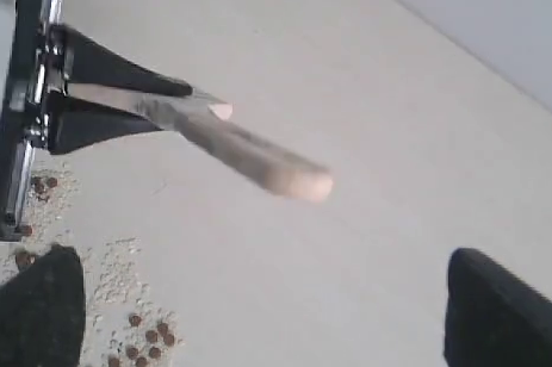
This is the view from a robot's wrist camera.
the beans located at 113,365 sideways distance from gripper = Left 10.2 cm.
the beans located at 113,365 up/down offset (gripper frame) = Down 22.4 cm.
forward reach from the gripper tips to the beans located at 113,365 = 22.7 cm.
